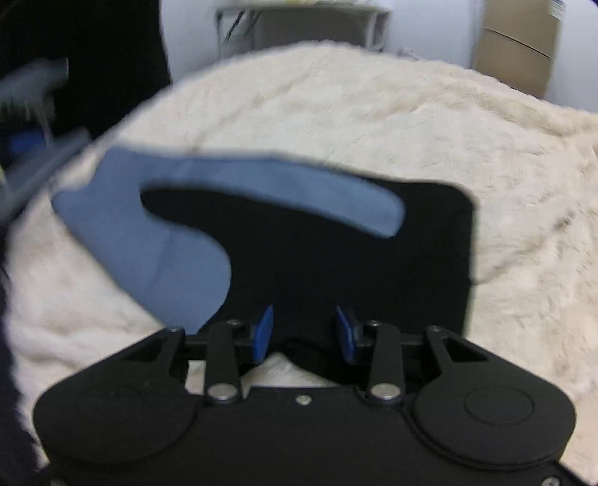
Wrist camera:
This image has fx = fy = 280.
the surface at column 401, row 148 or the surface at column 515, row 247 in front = the surface at column 515, row 247
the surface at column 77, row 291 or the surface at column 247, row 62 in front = the surface at column 77, row 291
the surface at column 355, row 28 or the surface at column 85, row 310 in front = the surface at column 85, row 310
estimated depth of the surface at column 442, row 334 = 3.1 in
